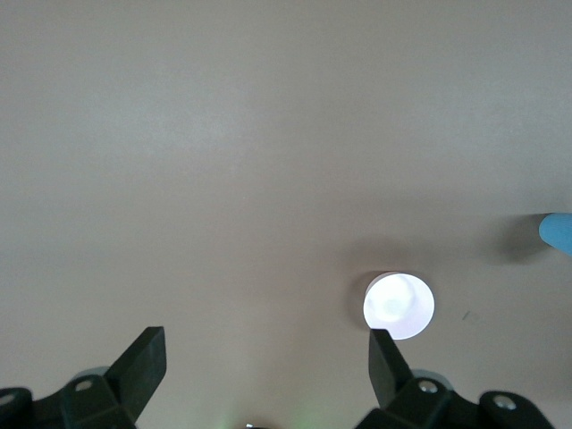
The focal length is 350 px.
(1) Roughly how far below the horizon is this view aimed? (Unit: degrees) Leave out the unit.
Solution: 80
